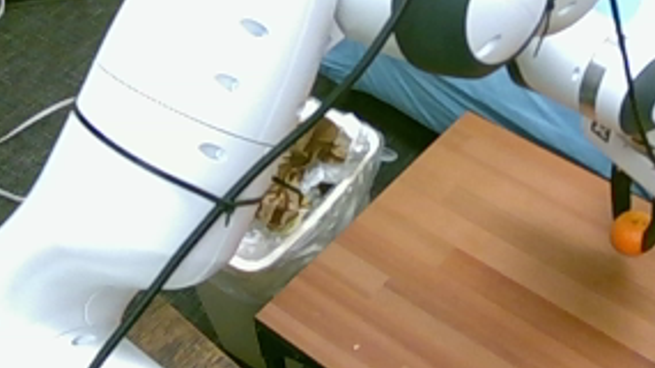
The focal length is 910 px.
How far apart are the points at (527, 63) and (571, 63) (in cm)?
4.6
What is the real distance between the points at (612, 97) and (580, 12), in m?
0.20
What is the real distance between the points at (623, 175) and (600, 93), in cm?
24.2
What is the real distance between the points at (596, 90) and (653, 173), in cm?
19.3
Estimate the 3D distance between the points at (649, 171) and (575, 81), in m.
0.20
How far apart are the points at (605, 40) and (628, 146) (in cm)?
20.7
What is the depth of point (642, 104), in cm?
82.3
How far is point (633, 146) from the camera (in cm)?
100.8
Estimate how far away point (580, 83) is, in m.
0.85
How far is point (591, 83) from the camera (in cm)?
84.2
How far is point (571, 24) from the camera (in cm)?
66.5
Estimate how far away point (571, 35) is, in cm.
85.9
